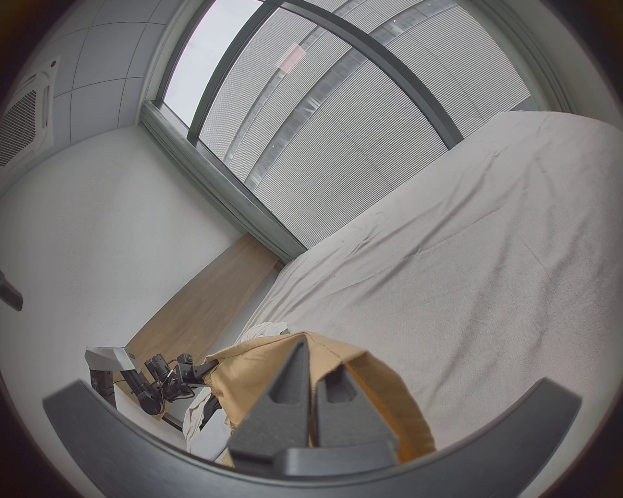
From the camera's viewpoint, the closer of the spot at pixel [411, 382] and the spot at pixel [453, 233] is the spot at pixel [411, 382].
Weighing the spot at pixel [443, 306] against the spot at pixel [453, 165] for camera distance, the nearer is the spot at pixel [443, 306].
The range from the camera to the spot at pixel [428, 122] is 73.7 centimetres.
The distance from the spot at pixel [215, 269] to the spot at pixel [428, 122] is 173.9 centimetres.
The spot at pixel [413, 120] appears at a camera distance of 76.4 centimetres.
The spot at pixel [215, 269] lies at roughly 114.0 centimetres from the camera.
